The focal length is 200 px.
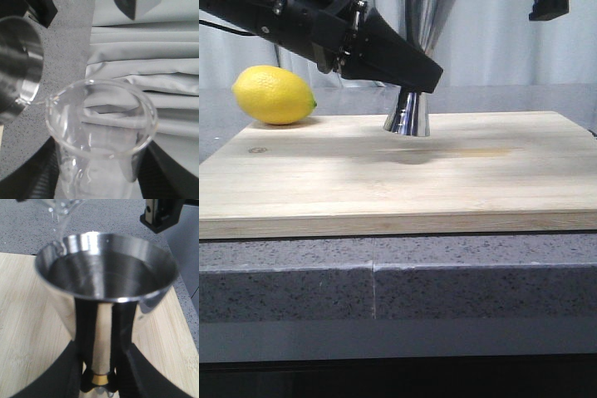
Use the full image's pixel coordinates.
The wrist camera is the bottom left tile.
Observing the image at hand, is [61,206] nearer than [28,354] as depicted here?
Yes

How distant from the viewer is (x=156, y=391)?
6.6 centimetres

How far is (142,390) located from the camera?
66mm

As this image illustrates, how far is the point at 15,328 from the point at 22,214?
27.5cm

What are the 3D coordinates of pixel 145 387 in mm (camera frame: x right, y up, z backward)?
(15, -29, -68)

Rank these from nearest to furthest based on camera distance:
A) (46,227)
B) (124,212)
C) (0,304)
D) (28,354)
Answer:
(28,354), (0,304), (46,227), (124,212)

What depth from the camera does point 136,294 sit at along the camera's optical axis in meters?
0.105

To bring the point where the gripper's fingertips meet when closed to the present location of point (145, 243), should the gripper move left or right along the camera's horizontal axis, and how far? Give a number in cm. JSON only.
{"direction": "right", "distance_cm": 2.1}

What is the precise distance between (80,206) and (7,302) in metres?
0.306

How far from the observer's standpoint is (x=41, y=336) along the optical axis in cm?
20.0

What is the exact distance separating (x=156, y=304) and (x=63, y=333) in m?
0.148

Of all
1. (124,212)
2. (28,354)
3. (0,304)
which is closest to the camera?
(28,354)

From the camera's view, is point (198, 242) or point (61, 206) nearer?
point (61, 206)

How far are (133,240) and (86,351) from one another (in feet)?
0.179

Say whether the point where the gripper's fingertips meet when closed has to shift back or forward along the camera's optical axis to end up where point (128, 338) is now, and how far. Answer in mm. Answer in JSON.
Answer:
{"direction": "back", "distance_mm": 40}

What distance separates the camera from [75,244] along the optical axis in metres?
0.090

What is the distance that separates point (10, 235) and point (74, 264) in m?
0.293

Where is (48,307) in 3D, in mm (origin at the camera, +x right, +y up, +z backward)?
(-55, -10, -224)

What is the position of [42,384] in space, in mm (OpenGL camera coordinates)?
(-19, -28, -69)

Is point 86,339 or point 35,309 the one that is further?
point 35,309

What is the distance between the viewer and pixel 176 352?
20.6cm

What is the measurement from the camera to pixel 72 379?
2.92 inches

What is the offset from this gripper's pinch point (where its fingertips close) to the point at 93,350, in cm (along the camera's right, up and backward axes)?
(-0.3, 0.9, 4.0)

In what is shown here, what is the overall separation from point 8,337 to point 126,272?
0.144 meters

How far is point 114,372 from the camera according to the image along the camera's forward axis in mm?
95

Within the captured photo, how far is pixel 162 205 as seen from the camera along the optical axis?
12.2 centimetres

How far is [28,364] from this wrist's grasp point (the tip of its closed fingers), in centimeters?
9.3
